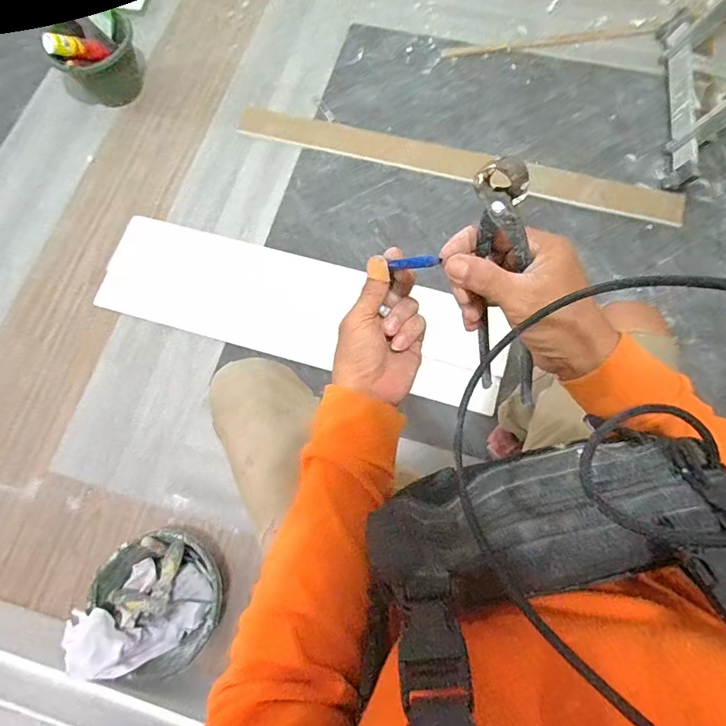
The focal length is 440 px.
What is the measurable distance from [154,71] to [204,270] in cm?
71.4

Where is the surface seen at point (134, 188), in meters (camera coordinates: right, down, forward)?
(-0.673, -0.514, 1.293)

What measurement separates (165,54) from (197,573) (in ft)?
4.939

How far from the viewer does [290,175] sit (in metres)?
1.268

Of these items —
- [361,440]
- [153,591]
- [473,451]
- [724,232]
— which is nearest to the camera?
[361,440]

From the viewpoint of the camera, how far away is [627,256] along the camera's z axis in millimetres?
1130

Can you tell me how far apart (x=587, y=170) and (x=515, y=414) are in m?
0.818

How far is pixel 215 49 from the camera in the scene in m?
1.409

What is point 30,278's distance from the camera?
1227 mm

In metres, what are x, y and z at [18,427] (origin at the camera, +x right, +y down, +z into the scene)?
(-0.860, 0.161, 1.099)

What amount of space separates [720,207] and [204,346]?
4.590 ft

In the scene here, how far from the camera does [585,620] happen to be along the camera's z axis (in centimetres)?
27.3

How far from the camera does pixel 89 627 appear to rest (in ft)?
2.608

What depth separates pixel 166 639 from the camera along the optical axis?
2.864ft

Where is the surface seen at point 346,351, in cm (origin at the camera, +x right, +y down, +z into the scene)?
(-1.4, -0.9, 36.9)

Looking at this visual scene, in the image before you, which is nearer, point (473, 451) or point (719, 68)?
point (473, 451)

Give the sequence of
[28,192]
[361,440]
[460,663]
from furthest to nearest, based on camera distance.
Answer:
[28,192] → [361,440] → [460,663]

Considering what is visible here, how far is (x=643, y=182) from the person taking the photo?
1.209 meters

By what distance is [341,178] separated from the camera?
1.263 m

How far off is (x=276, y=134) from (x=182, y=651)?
1.298 meters

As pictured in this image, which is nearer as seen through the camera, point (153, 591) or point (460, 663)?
point (460, 663)

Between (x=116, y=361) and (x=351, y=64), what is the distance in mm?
1137

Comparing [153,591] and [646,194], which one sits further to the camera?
[646,194]
